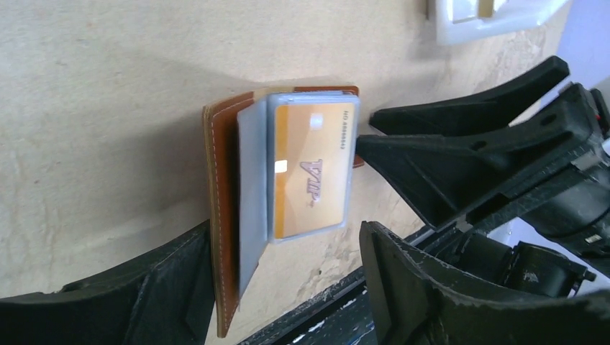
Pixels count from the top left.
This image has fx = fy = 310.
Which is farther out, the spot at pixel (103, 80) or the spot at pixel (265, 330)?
the spot at pixel (265, 330)
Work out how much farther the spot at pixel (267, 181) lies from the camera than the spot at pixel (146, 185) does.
3.3 centimeters
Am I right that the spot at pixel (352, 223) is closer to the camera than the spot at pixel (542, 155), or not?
no
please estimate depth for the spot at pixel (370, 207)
29.3 centimeters
